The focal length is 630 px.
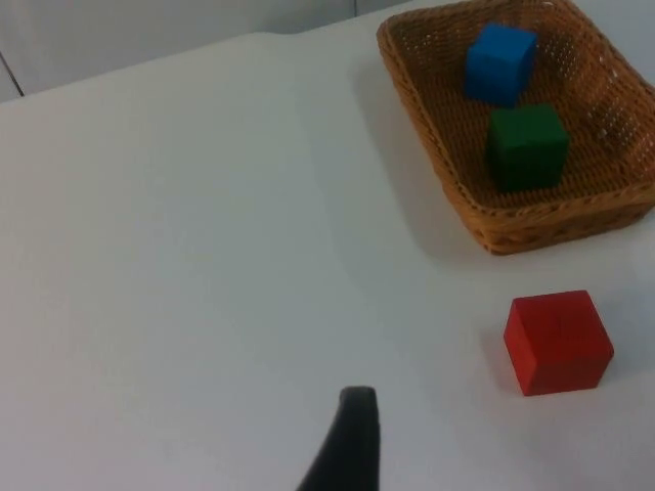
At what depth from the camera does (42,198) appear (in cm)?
58.2

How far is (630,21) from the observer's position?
69.9 cm

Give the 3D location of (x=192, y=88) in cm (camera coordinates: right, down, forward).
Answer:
(-14.9, -18.1, 67.7)

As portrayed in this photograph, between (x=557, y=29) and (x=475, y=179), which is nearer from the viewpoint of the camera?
(x=475, y=179)

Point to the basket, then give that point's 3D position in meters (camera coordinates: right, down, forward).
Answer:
[440,153], at (0.085, -0.080, 0.490)

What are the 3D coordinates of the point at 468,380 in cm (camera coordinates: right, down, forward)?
(9.4, 8.5, 43.5)

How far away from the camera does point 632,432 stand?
40.4 cm

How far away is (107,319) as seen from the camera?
488 mm

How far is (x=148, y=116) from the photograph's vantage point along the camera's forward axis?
2.135ft

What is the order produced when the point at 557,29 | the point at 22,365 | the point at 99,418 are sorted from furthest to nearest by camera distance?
the point at 557,29 > the point at 22,365 > the point at 99,418

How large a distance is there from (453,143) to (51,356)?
14.97 inches

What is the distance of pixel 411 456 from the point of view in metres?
0.403

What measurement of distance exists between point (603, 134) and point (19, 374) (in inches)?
20.25

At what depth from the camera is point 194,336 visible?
1.553ft

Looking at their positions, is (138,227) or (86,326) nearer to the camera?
(86,326)

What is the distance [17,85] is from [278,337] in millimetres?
438

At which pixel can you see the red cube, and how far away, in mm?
(557, 341), 396 mm

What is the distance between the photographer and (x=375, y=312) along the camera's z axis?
47.6cm

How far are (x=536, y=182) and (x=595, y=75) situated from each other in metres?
0.131
